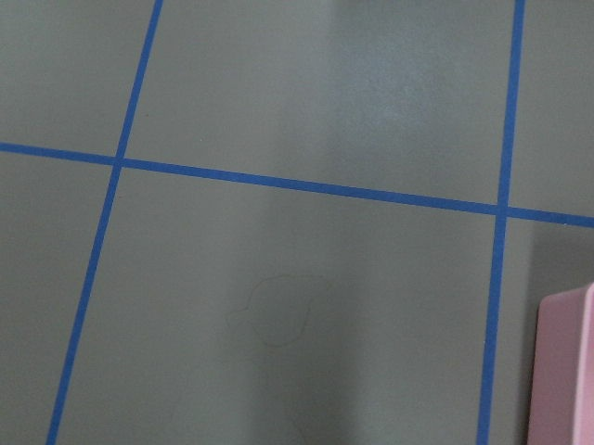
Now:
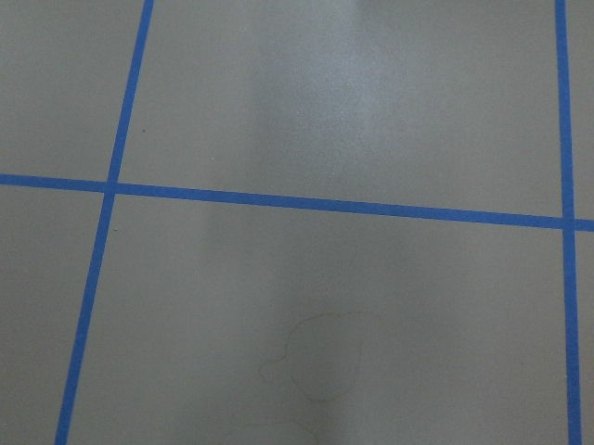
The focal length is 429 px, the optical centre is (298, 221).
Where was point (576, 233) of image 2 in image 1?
[508, 219]
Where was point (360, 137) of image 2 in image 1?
[327, 127]
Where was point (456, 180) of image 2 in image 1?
[406, 168]
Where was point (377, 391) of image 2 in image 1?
[321, 341]
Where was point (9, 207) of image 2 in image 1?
[39, 174]
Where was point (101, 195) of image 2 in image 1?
[110, 167]
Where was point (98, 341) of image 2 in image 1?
[102, 285]
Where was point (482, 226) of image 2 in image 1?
[424, 209]
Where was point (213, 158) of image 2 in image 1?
[202, 140]
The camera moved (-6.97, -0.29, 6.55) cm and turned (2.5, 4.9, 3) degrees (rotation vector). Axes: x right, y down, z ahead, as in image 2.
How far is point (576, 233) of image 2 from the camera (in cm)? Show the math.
In image 1: (508, 219)
Lens distortion: small
With the camera's turn undone = (508, 219) rotated by (-2.5, -4.9, -3) degrees = (464, 228)
Disparity in x = 464 - 576 = -112 px
Pixels from centre = 464 - 298 = 166 px
Depth = (focal length * move right - pixels from centre * move ahead) / disparity = (429 * (-6.97) - 166 * 6.55) / (-112) = (-2990.13 - 1087.3) / (-112) = -4077.43 / (-112) = 36.4 cm
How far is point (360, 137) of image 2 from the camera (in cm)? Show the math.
In image 1: (327, 127)
Lens distortion: small
With the camera's turn undone = (327, 127) rotated by (-2.5, -4.9, -3) degrees = (286, 146)
Disparity in x = 286 - 360 = -74 px
Pixels from centre = 286 - 298 = -12 px
Depth = (focal length * move right - pixels from centre * move ahead) / disparity = (429 * (-6.97) - (-12) * 6.55) / (-74) = (-2990.13 - (-78.6)) / (-74) = -2911.53 / (-74) = 39.3 cm
